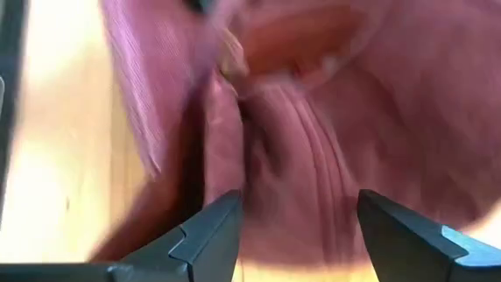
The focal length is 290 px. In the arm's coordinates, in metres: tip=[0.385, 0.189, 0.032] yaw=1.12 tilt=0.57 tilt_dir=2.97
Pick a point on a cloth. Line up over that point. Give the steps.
Cloth: pixel (426, 127)
Spot straight below the gripper: (308, 207)
Error right in the picture ≈ 0.052 m
Error up in the picture ≈ 0.035 m
Picture right, in the arm's axes = (cos(yaw), sin(yaw)) = (cos(1.12), sin(1.12)) = (0.436, 0.900)
Picture up, in the arm's axes = (-sin(yaw), cos(yaw)) = (-0.900, 0.436)
Move = error right · picture right + error up · picture up = 0.052 · (0.436, 0.900) + 0.035 · (-0.900, 0.436) = (-0.009, 0.062) m
Goal = tip + move = (0.385, 0.189) + (-0.009, 0.062) = (0.376, 0.251) m
Distance to move = √((-0.009)² + 0.062²) = 0.063 m
Lined up before moving (within 0.02 m)? 0.063 ≥ 0.02, so no
